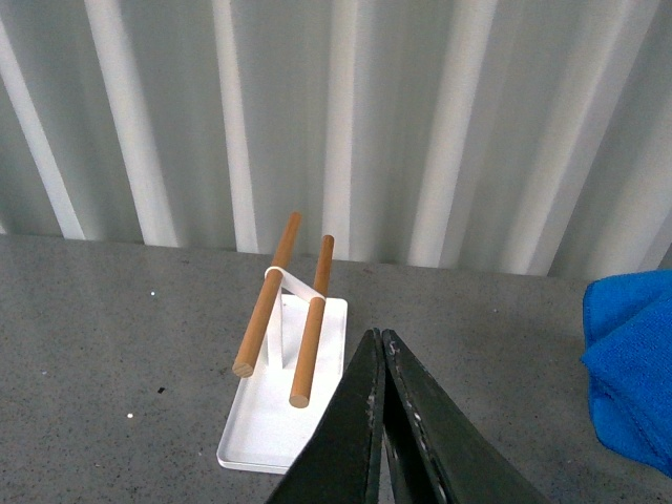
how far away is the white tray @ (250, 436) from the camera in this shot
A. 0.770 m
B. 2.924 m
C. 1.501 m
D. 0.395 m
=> D
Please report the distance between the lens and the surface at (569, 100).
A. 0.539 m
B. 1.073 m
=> A
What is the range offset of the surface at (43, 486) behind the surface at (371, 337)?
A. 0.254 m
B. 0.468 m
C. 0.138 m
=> A
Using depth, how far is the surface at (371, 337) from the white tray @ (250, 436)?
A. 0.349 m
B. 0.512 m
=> A
